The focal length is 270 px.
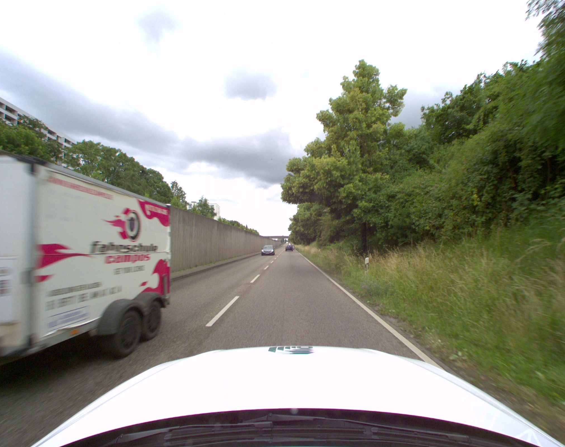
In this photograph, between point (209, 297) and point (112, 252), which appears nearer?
point (112, 252)

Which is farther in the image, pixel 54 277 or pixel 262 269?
pixel 262 269

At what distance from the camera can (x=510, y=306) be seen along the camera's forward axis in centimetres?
440

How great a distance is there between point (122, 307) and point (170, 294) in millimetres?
1229

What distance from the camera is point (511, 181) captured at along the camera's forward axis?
7.88 m

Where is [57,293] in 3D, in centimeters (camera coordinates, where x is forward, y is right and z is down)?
(338, -279, 86)

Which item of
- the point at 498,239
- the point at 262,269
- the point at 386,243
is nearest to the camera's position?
the point at 498,239

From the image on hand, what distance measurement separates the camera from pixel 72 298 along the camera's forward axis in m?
3.40

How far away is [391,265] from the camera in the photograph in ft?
26.8

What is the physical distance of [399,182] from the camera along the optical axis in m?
13.6

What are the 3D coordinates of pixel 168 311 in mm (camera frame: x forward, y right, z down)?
(5092, -2154, 1638)

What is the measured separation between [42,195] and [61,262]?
2.85ft

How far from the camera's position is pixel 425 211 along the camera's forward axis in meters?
10.1

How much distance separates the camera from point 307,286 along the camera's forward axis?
973cm

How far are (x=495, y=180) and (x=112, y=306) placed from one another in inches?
404

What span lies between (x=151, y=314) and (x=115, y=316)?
67 centimetres

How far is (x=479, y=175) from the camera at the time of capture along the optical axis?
831 centimetres

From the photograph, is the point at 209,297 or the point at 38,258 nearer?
the point at 38,258

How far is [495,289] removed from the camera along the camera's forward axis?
16.5ft

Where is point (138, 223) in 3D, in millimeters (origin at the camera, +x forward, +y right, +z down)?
(4579, -2381, -1)

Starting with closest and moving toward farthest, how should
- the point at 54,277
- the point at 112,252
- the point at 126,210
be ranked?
the point at 54,277, the point at 112,252, the point at 126,210

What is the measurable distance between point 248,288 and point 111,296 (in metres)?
5.93

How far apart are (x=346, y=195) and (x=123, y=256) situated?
10.7m
